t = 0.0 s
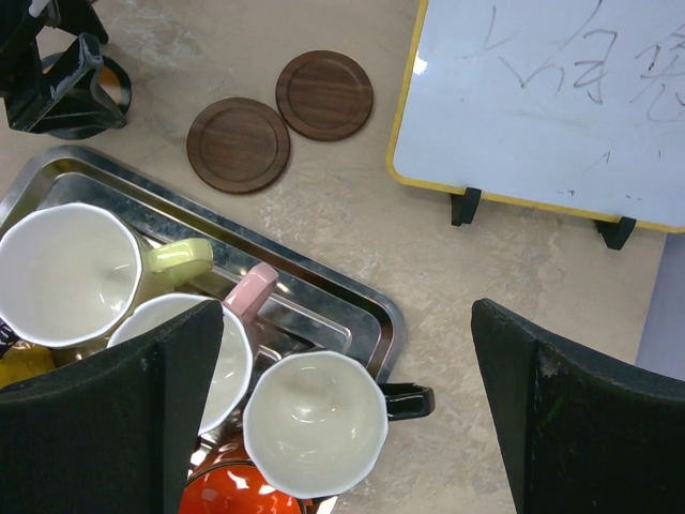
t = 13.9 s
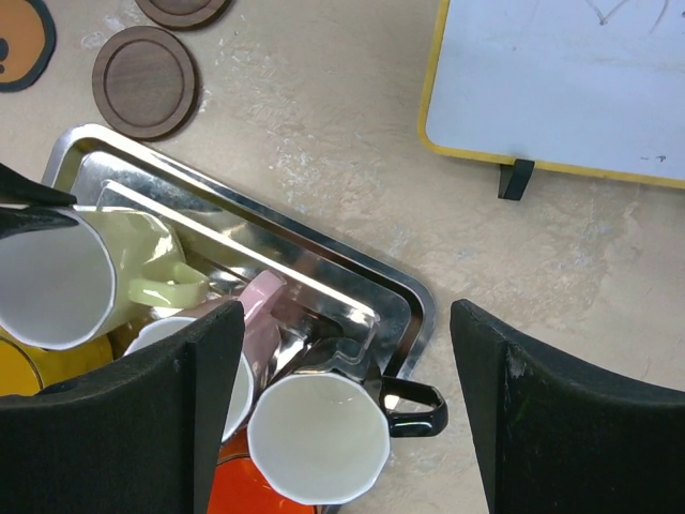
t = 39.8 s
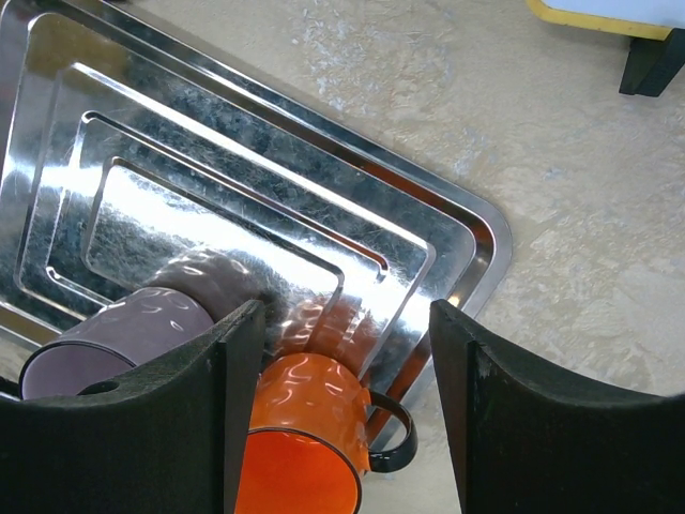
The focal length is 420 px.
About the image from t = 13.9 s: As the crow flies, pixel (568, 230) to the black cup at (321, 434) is 242 millimetres.
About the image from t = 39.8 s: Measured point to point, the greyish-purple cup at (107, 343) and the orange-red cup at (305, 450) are 164 millimetres apart.
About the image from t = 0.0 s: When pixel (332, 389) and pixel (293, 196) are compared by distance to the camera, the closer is pixel (332, 389).
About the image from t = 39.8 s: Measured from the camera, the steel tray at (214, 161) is 270 millimetres away.
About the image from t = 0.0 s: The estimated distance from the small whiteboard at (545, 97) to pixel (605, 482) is 332 millimetres.
